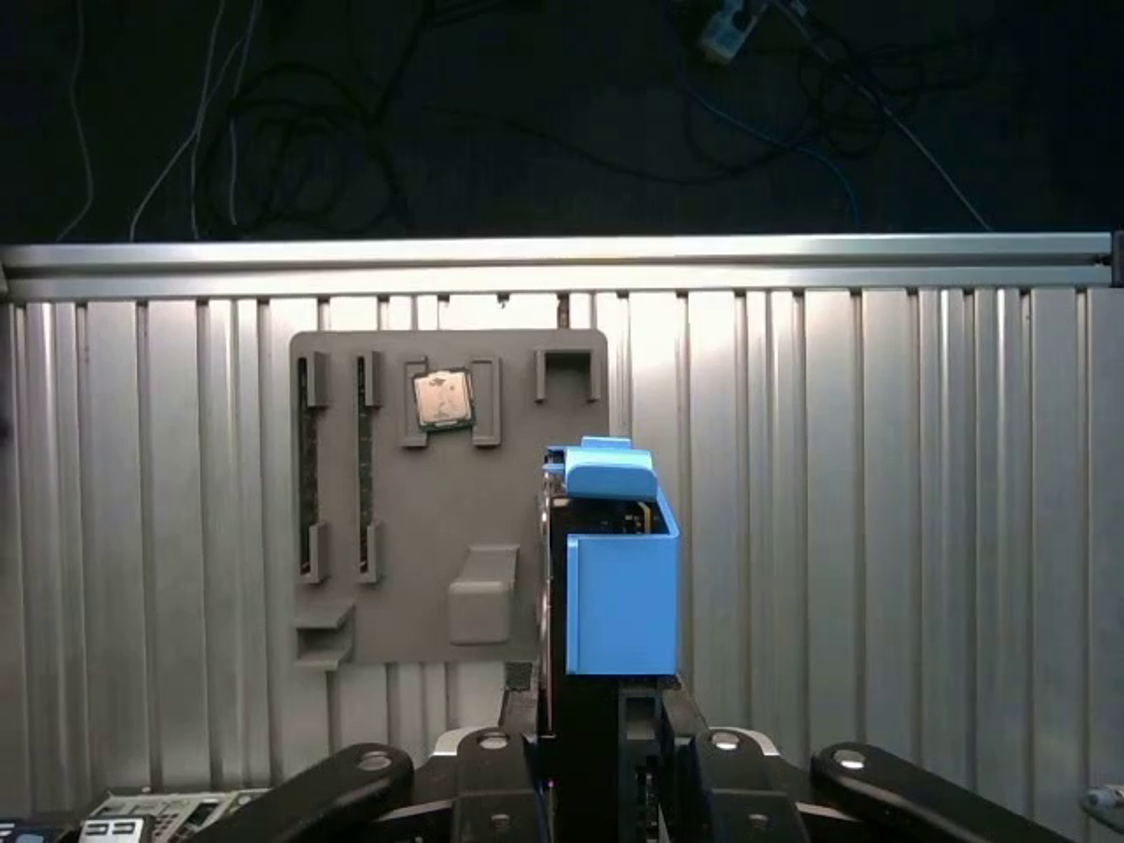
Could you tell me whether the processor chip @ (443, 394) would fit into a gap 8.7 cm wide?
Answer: yes
